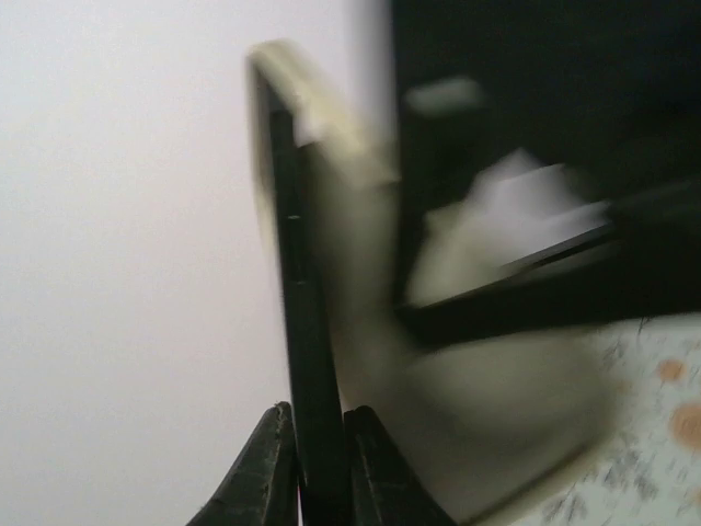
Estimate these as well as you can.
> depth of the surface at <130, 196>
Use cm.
37.5 cm or so.
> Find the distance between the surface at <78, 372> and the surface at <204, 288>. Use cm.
I'd say 13.3 cm.
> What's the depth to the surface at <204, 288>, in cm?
That's 40.7 cm.
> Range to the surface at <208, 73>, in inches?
It's about 14.9 in away.
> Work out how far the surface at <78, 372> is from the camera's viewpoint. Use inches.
15.6 in, roughly.
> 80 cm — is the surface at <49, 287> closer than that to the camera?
Yes
